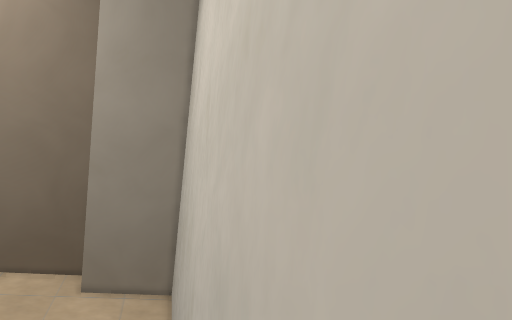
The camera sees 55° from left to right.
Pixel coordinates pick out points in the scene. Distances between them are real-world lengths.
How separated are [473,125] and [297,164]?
0.673 ft

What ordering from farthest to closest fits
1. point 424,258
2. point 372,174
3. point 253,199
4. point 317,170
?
1. point 253,199
2. point 317,170
3. point 372,174
4. point 424,258

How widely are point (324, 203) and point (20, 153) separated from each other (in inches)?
92.37

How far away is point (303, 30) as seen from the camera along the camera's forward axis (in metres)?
0.373

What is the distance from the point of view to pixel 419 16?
198mm

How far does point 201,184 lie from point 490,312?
1067mm

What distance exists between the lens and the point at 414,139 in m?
0.193

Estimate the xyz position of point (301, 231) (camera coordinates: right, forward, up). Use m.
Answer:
(0.031, 0.333, -0.049)

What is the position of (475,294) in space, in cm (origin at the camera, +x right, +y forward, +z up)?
(6.7, 14.8, -4.1)

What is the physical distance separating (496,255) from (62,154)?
8.000 ft

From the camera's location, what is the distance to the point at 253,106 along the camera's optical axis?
22.14 inches

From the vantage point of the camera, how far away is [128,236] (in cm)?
227.9

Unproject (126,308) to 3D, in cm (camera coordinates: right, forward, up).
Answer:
(-57.7, 217.7, -66.2)

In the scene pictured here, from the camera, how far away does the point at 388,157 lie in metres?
0.214

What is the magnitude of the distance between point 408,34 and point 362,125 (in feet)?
0.178

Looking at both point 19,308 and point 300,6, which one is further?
point 19,308

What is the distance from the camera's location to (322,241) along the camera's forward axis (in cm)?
28.9

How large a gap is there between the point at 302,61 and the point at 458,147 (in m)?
0.219

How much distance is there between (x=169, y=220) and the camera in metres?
2.300

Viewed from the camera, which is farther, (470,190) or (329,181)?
(329,181)

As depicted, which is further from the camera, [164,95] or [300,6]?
[164,95]

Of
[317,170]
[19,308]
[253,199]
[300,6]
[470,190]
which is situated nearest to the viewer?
[470,190]

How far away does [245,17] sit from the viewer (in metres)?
0.690
